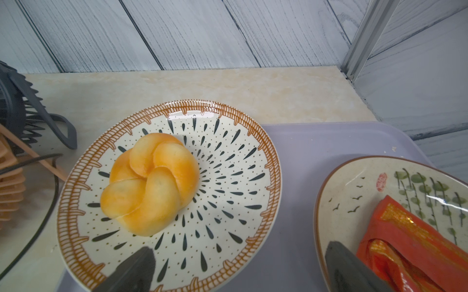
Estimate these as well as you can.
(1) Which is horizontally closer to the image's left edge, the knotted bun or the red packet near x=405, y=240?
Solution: The knotted bun
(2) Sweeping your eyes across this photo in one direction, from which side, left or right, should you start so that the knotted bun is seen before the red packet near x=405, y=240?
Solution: Left
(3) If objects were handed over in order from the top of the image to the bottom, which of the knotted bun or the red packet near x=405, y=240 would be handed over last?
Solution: The red packet
